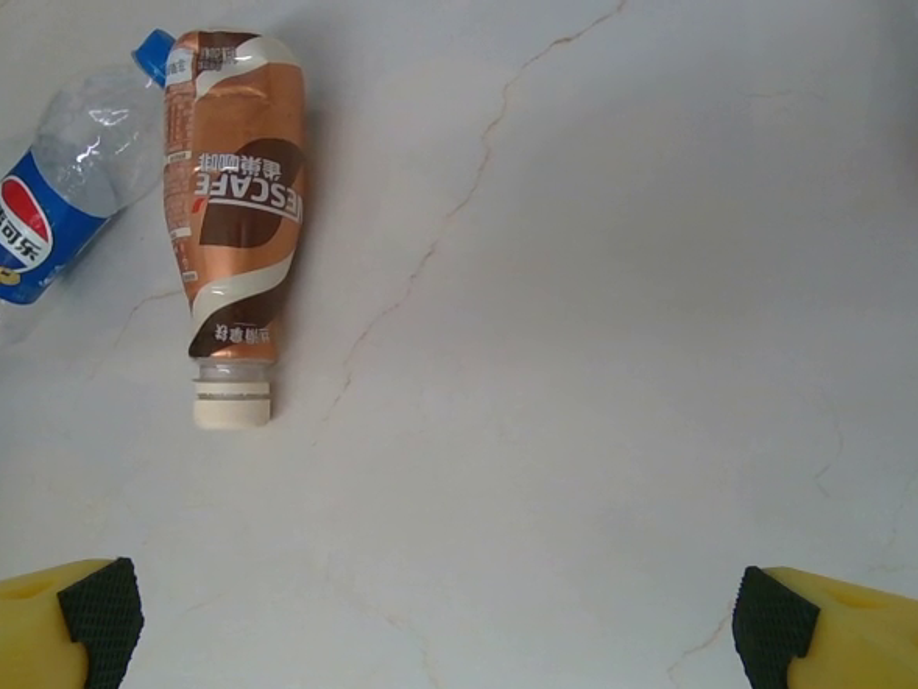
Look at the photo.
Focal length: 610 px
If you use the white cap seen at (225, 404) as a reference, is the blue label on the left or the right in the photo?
Left
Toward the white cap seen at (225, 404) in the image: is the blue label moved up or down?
Down
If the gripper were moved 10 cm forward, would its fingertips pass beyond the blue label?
No
